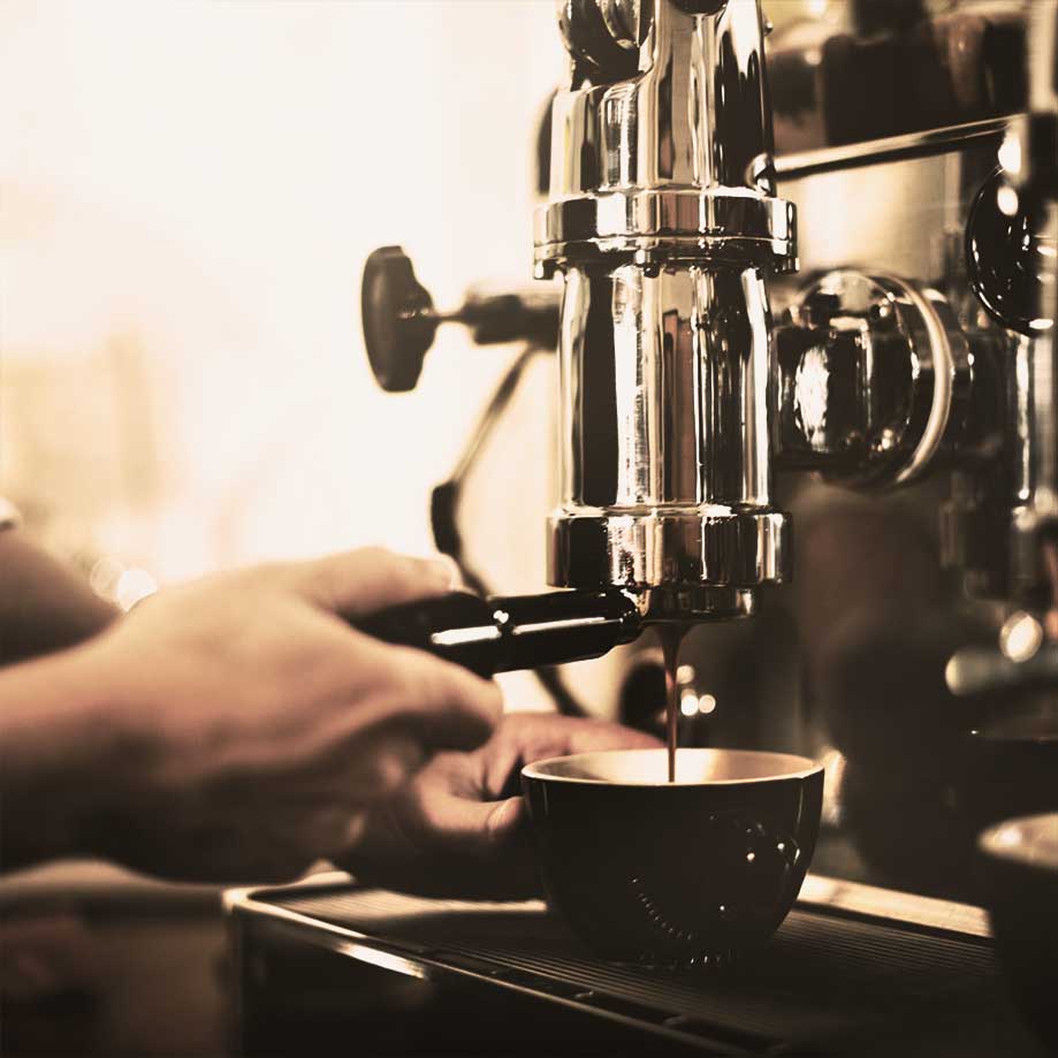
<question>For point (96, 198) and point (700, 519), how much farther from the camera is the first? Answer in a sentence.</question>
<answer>Seen from the camera, point (96, 198) lies further off than point (700, 519) by about 176 mm.</answer>
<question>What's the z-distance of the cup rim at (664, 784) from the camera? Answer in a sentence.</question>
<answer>In this image, the depth of the cup rim at (664, 784) is roughly 762 mm.</answer>
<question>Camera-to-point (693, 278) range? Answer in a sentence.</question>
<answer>Relative to the camera, point (693, 278) sits at a depth of 794 mm.</answer>
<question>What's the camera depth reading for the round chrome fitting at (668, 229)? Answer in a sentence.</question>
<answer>The round chrome fitting at (668, 229) lies at roughly 785 mm from the camera.</answer>
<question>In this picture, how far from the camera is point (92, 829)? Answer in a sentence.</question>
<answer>Seen from the camera, point (92, 829) lies at a depth of 725 mm.</answer>
